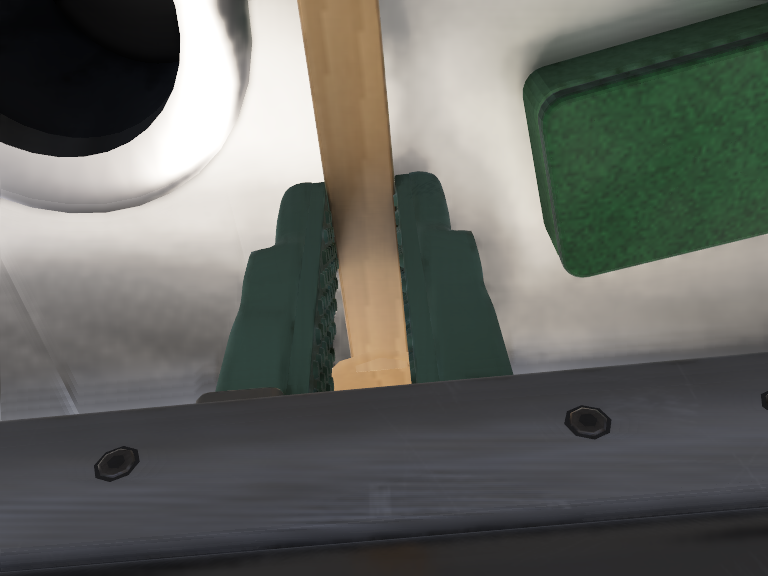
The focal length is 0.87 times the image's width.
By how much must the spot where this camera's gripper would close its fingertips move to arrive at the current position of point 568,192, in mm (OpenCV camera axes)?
(62, -12, 46)

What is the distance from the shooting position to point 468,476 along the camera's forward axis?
67 mm

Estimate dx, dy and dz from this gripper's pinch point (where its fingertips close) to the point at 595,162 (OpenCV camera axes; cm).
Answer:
(6.8, -2.0, 4.0)

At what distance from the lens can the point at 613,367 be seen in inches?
3.07

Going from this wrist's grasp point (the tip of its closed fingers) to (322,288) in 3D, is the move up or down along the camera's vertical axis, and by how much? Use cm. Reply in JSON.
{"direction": "down", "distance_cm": 1.8}

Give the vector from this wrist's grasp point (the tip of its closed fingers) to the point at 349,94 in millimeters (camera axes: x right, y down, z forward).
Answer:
(-2, -22, -24)

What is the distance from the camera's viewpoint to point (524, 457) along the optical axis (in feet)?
0.223

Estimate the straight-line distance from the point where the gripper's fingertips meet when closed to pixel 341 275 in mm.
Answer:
16

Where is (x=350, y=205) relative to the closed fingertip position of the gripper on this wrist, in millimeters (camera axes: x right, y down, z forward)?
(-3, -1, -10)

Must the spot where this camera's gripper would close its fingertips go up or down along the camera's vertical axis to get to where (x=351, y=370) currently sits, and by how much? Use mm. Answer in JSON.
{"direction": "down", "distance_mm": 40}

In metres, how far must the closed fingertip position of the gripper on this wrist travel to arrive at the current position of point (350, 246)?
0.010

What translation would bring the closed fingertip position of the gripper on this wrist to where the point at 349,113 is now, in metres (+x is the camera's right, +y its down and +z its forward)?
(-0.003, -0.019, -0.022)

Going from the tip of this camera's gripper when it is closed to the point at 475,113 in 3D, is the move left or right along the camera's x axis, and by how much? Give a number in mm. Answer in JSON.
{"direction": "right", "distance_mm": 35}

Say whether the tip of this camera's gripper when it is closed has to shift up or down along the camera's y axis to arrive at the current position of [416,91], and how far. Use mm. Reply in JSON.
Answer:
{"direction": "up", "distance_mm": 47}

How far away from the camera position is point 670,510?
63 millimetres

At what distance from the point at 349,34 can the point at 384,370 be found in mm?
88

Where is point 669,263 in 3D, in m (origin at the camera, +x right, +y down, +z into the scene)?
(0.111, -0.010, 0.263)

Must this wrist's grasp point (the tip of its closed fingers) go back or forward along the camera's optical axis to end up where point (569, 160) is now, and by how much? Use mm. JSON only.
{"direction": "forward", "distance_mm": 39}
